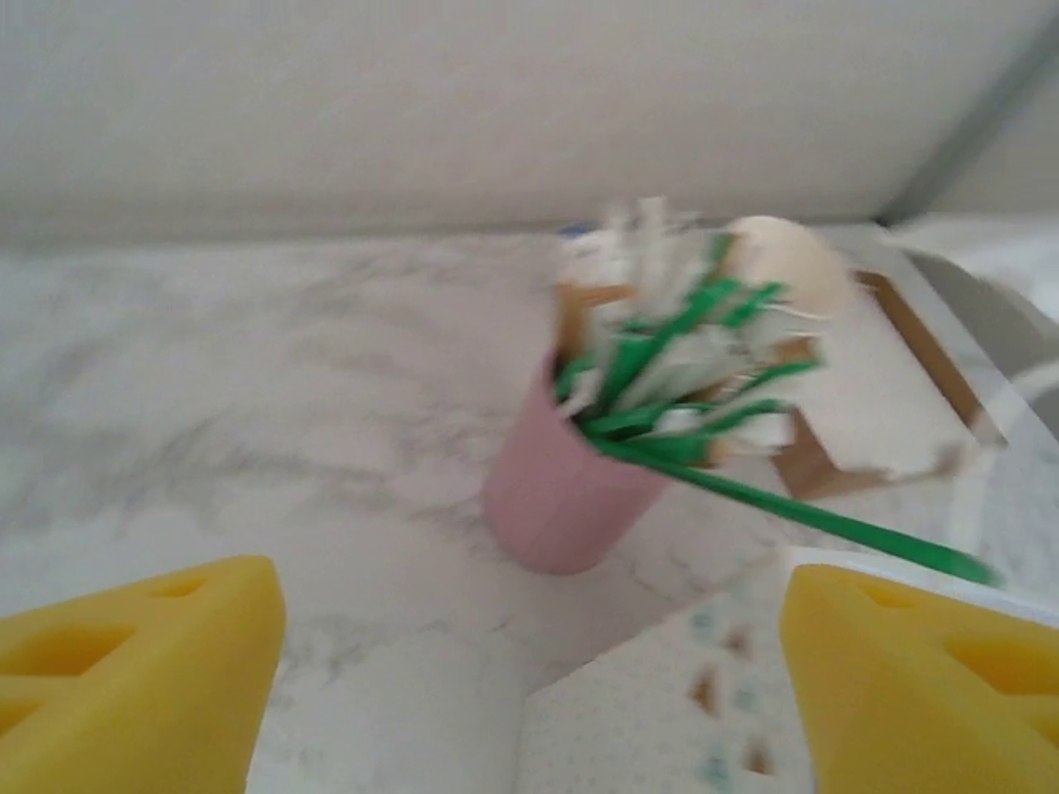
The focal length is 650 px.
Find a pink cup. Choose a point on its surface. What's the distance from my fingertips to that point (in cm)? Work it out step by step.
Where the fingertips would meet: pixel (533, 597), depth ≈ 9.5 cm
Pink cup: pixel (560, 500), depth ≈ 37.0 cm
Ahead = object depth − fingertip depth = 37.0 − 9.5 = 27.5 cm
Right of the fingertips ≈ 1.8 cm
Down from the fingertips ≈ 3.0 cm
Distance = √(ahead² + right² + down²) = √(27.5² + 1.8² + 3.0²) = 27.7 cm
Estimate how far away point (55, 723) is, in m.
0.055
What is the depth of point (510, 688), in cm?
40.0
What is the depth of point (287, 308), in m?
0.517
